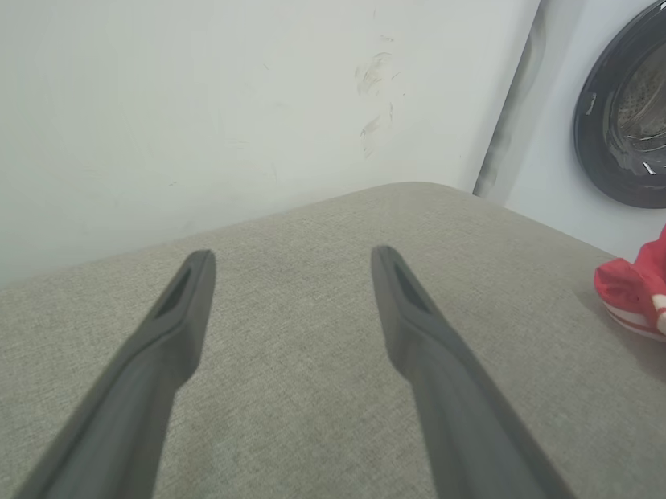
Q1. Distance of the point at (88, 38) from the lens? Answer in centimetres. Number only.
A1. 36.6

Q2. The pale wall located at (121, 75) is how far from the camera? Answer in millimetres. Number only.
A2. 402

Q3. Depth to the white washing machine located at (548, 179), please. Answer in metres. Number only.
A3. 1.051

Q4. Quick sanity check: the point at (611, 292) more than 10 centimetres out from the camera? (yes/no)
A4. yes

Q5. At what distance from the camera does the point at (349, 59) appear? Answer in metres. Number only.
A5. 0.615

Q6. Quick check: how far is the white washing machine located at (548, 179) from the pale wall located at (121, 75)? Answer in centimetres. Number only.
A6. 102.0

